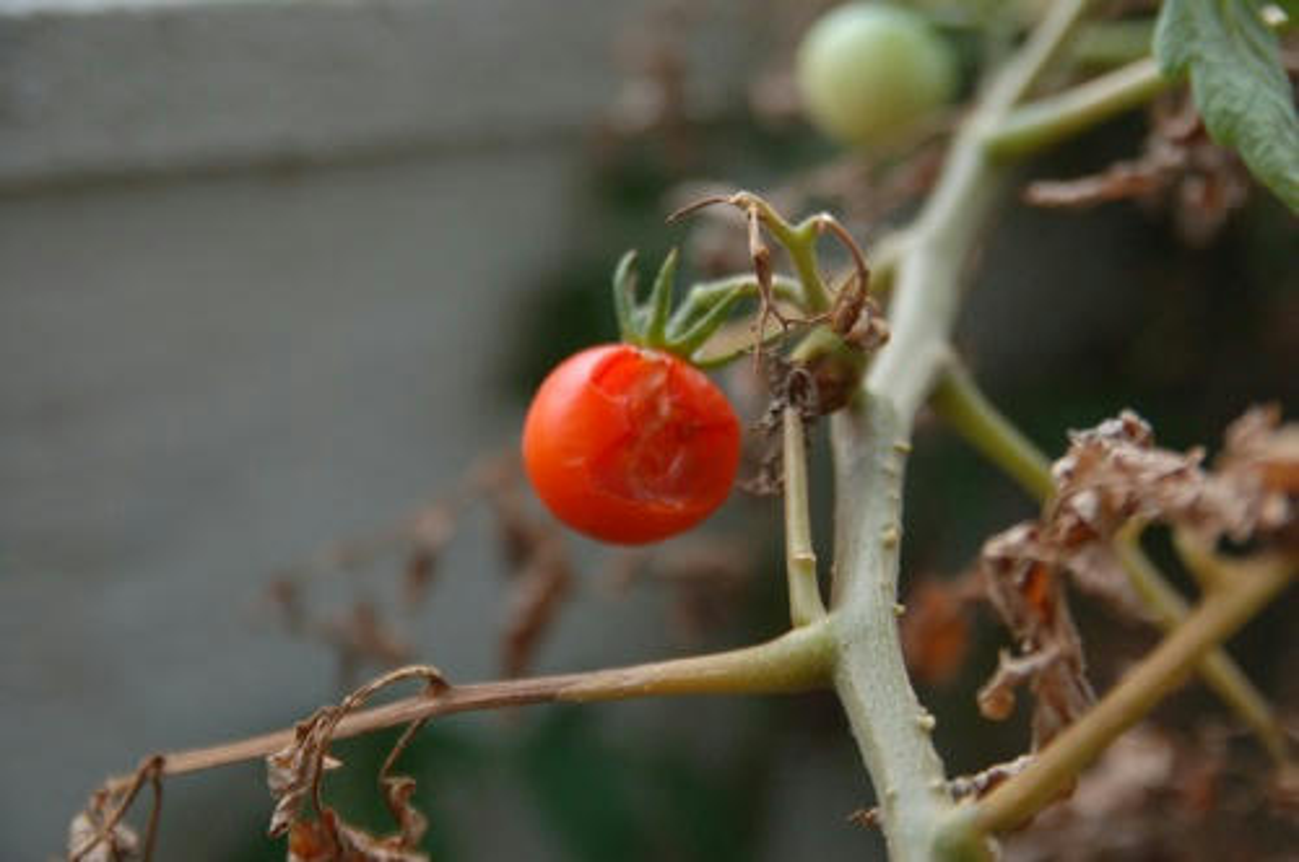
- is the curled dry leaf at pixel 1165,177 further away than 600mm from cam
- No.
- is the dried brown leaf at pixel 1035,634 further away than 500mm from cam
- No.
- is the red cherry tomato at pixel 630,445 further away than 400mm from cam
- No.
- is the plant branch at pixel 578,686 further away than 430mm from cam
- No.
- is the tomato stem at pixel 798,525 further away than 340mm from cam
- No.
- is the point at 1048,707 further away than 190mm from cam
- Yes.
